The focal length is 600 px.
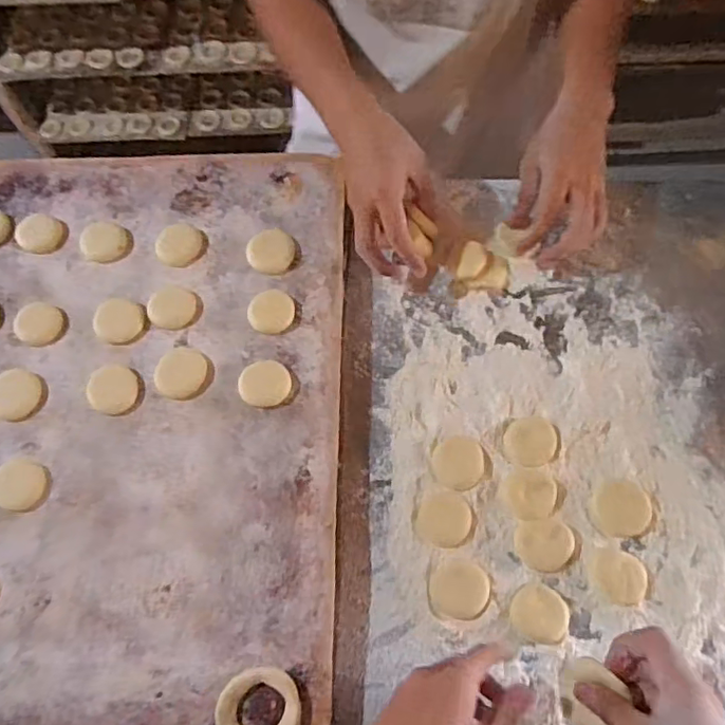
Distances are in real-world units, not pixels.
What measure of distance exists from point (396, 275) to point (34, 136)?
1.60 meters

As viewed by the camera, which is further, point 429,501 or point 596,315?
point 596,315

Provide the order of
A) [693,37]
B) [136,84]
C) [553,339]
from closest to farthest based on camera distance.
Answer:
1. [553,339]
2. [693,37]
3. [136,84]

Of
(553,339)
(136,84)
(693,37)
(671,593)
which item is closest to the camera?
(671,593)

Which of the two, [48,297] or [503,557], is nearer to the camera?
[503,557]

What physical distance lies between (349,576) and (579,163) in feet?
1.51

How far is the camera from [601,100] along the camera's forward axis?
65.0 cm

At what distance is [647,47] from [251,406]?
1.52 meters

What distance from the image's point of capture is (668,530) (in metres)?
0.54

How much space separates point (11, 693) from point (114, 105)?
1.71 m

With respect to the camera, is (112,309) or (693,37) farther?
(693,37)

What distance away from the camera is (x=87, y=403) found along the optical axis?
1.964ft

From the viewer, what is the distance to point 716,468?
22.07 inches

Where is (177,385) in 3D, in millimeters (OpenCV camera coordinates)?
(-182, 24, 594)

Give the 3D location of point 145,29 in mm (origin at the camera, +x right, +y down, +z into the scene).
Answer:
(-543, -824, 1609)

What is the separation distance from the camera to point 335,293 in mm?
636

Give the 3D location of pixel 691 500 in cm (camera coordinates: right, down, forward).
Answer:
(30.6, 12.9, 54.4)

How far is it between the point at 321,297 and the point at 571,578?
36.6cm

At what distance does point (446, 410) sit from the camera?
0.59 metres

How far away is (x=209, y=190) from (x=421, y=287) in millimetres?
261

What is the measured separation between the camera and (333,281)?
64.4 cm

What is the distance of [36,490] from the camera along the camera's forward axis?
0.56 m

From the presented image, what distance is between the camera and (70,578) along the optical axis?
51.6 cm
